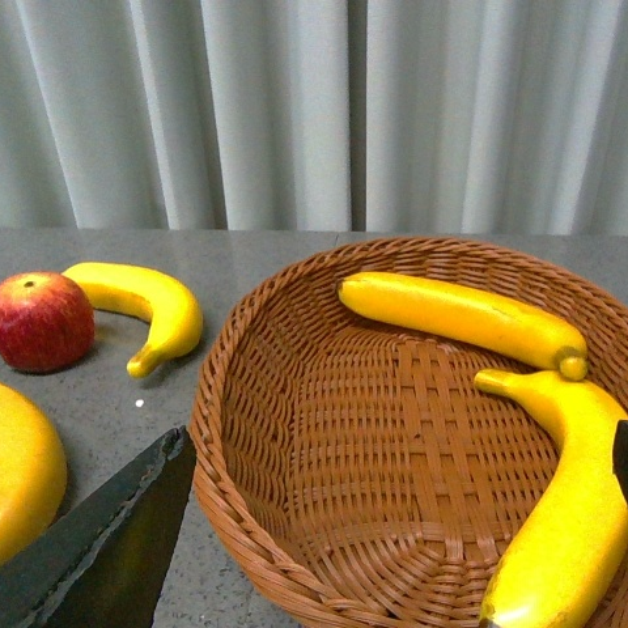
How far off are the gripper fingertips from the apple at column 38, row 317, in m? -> It measures 0.345 metres.
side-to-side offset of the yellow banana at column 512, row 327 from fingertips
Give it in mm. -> My estimate is 102 millimetres right.
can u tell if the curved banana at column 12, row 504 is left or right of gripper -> Looks like left.
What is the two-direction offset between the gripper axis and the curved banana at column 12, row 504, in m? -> Go 0.162 metres left and 0.122 metres down.
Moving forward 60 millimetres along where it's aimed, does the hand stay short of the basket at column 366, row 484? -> Yes.
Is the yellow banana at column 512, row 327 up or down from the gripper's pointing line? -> Move the gripper down.
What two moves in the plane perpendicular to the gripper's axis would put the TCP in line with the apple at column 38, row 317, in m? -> It's 0.224 metres left and 0.110 metres down.
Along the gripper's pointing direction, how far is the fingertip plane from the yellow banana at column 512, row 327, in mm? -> The yellow banana at column 512, row 327 is 222 millimetres ahead.
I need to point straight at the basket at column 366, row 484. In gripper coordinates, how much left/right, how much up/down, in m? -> It's 0.003 metres right and 0.145 metres down.
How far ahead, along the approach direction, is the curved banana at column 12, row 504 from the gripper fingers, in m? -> Estimated 0.087 metres.
